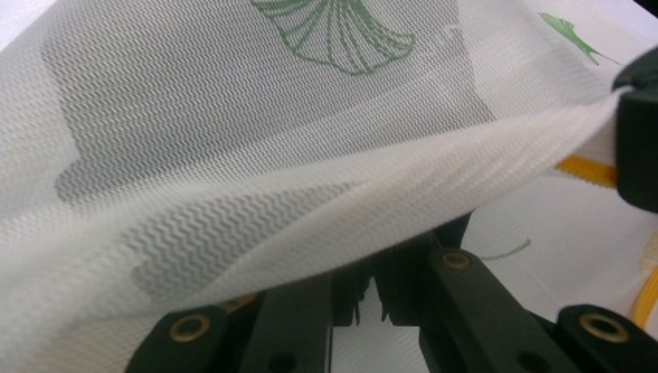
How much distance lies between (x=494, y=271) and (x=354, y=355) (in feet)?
0.22

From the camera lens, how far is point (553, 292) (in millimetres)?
138

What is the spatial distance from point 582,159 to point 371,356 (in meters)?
0.09

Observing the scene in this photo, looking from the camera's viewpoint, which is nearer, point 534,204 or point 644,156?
point 644,156

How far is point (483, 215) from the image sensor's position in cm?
14.8

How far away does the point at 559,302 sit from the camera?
0.14m

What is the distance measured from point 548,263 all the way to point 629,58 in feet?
0.60

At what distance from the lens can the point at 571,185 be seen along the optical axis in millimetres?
166

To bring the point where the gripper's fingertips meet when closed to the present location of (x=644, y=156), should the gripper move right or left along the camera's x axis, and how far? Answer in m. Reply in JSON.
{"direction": "right", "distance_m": 0.042}

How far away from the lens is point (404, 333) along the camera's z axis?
0.390 feet

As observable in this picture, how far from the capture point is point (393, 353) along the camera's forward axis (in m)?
0.12

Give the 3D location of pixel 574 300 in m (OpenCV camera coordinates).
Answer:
(0.102, 0.047, 0.139)

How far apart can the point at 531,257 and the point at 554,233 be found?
19mm

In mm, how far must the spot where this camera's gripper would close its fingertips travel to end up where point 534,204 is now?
96

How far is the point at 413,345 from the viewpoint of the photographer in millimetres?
119

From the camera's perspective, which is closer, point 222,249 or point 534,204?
point 222,249

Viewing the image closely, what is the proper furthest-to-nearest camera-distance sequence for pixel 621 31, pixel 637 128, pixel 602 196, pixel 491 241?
1. pixel 621 31
2. pixel 602 196
3. pixel 491 241
4. pixel 637 128

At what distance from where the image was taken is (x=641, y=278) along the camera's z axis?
150 mm

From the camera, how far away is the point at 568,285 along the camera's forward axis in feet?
0.46

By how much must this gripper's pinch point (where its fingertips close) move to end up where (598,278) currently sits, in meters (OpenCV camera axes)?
(0.108, 0.033, 0.032)

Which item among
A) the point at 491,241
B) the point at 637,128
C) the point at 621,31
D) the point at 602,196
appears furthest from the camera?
the point at 621,31

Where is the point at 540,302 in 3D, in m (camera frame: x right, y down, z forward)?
(0.086, 0.047, 0.135)

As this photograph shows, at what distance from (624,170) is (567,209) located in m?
0.12

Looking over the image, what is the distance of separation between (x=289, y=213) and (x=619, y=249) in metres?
0.17

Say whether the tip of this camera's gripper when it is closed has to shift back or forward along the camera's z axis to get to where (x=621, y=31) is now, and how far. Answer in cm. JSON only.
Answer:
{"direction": "forward", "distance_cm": 12.5}

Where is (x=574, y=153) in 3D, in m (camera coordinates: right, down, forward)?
(0.045, -0.006, 0.061)

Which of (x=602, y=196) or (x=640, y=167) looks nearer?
(x=640, y=167)
